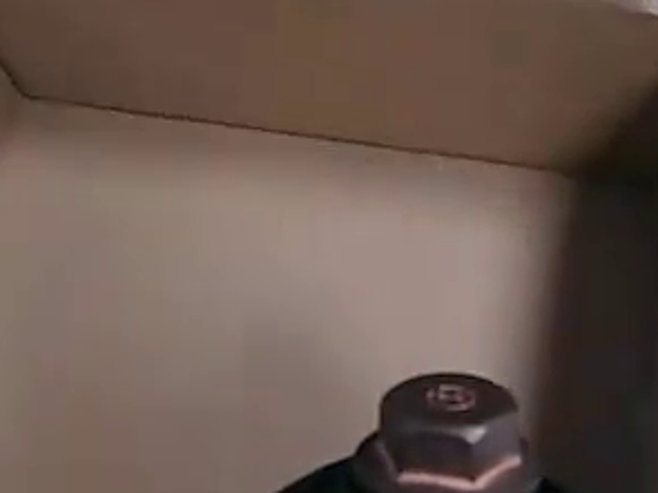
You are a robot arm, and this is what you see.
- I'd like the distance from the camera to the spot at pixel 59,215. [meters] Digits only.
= 0.218
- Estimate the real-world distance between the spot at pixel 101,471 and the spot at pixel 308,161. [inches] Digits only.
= 3.0
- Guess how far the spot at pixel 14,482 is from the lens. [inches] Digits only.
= 7.5
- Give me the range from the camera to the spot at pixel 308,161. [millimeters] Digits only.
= 218
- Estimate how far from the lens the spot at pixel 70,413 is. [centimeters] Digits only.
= 19.5
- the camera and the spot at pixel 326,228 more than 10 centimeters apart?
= yes
